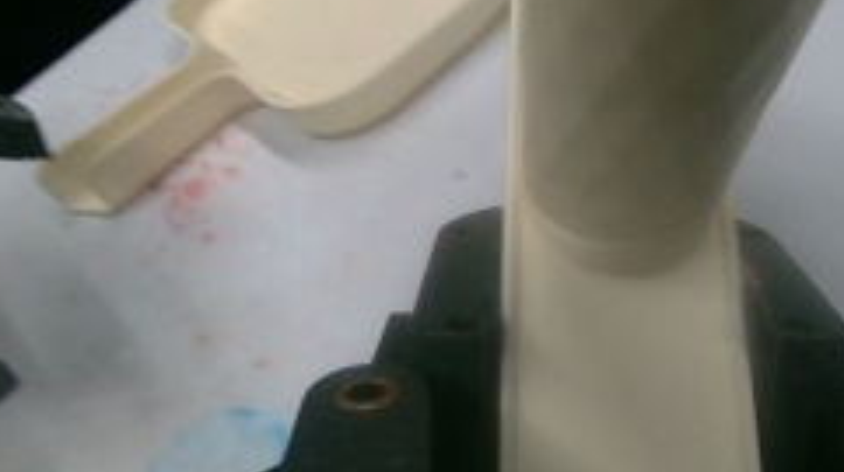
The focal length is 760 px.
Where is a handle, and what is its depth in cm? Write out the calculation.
Location: (120, 155)
Opposite edges: (61, 200), (232, 77)
Apparent size = √((232 - 61)² + (200 - 77)²) = 211 px
Actual size ≈ 8.3 cm
Distance = focal length · actual size / apparent size = 760 · 8.3 / 211 = 29.9 cm
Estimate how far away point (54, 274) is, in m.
0.29
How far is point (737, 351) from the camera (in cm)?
8.5
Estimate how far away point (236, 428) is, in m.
0.22
